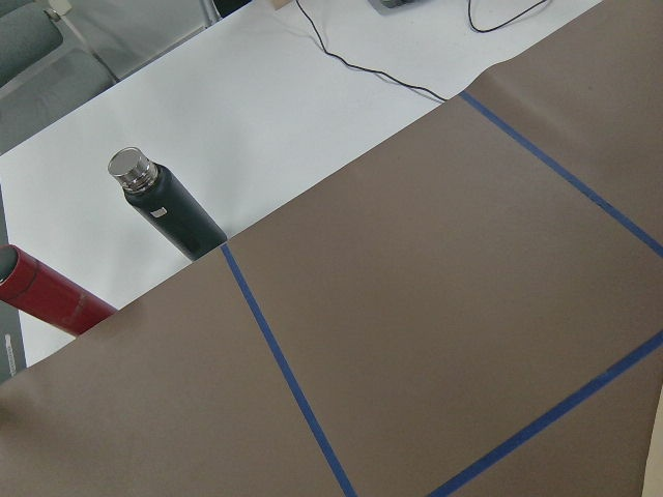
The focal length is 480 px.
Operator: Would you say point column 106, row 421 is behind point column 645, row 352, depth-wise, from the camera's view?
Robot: Yes
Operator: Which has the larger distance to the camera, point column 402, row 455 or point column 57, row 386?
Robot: Point column 57, row 386
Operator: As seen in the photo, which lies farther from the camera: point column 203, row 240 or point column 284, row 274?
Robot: Point column 203, row 240
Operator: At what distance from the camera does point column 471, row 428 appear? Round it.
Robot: 0.47 m
